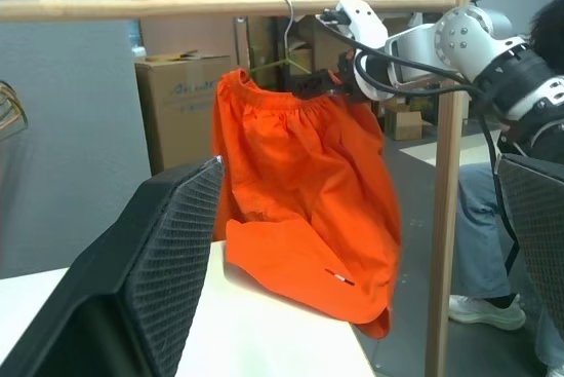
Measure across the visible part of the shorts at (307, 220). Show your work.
Real span ≈ 26.9 cm
Edge pixels: (307, 75), (307, 305)
Apparent span = 305 - 75 = 230 px
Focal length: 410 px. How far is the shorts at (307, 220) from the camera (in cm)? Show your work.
Distance = focal length × real span / apparent span = 410 × 26.9 / 230 = 48.0 cm
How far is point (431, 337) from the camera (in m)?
0.779
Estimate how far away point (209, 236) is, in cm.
9.5
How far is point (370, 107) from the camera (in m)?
0.508
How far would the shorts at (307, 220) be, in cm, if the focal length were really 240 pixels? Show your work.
Distance = focal length × real span / apparent span = 240 × 26.9 / 230 = 28.1 cm
